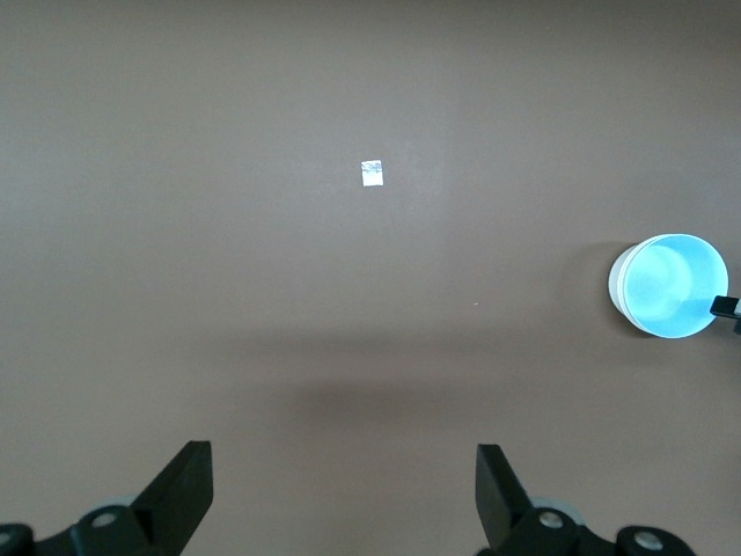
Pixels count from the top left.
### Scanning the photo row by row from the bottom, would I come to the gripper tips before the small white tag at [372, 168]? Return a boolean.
true

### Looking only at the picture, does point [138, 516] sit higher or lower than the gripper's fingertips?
lower

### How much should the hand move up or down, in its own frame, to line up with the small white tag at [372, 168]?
up 16.8 cm

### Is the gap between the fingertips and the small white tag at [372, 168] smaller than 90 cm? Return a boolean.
true

